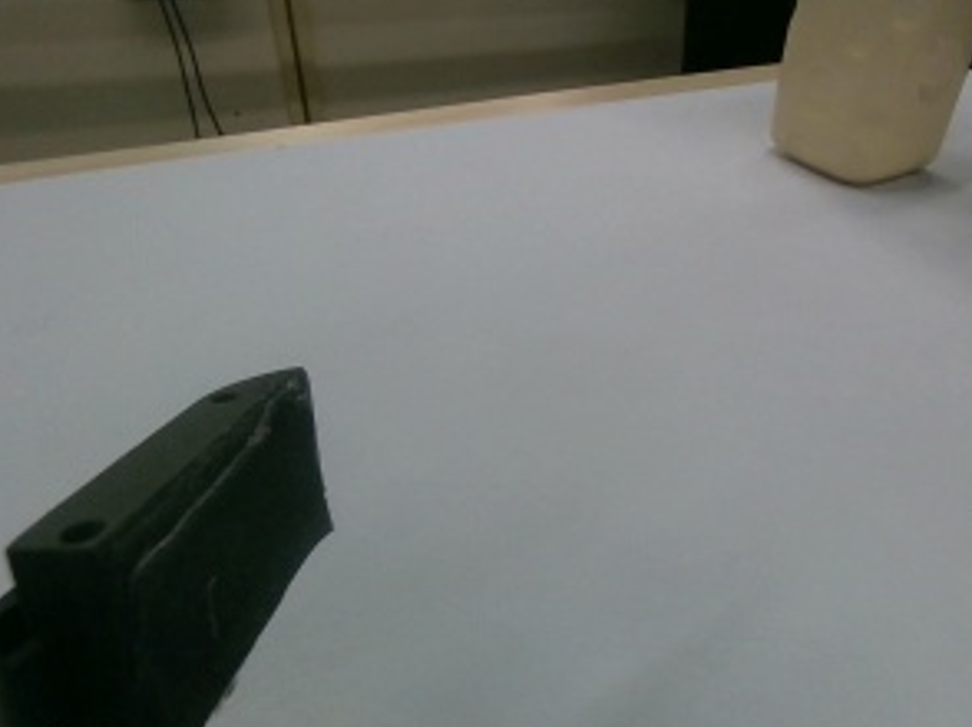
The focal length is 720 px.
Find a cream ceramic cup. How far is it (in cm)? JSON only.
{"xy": [884, 24], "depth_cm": 35.7}
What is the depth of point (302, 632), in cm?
16.8
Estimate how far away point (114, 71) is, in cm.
123.1
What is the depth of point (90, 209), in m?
0.336
